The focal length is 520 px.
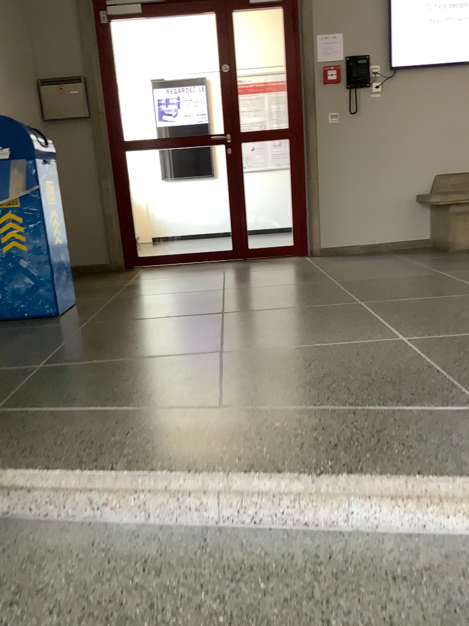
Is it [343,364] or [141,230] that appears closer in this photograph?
[343,364]

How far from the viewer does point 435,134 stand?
447 cm

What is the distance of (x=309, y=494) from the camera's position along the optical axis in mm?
1246

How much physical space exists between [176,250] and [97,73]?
1.63 metres

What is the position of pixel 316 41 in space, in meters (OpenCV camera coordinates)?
(0.68, -2.24, 4.29)

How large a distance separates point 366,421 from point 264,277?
244cm

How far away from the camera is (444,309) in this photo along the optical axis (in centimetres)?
248

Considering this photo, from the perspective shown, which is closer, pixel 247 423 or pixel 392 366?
pixel 247 423

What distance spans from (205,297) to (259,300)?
0.38 meters

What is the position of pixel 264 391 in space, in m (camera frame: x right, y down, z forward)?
(0.10, 0.25, 1.66)

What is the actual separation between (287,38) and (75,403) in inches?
148

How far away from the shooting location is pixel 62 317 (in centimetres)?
292

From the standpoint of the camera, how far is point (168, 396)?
1.68 metres

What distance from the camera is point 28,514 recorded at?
4.52 ft

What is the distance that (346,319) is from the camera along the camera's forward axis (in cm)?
246

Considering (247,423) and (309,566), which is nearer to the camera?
(309,566)

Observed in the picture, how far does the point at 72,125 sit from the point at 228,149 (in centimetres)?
133

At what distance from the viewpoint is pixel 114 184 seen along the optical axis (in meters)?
4.56

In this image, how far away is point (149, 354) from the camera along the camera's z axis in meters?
2.13

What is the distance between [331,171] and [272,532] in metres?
3.84

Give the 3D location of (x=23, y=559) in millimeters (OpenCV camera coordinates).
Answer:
(-490, 570, 1225)

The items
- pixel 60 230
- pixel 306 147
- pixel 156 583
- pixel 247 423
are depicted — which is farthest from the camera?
pixel 306 147

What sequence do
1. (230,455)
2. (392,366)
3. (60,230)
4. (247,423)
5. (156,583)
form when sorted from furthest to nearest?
1. (60,230)
2. (392,366)
3. (247,423)
4. (230,455)
5. (156,583)
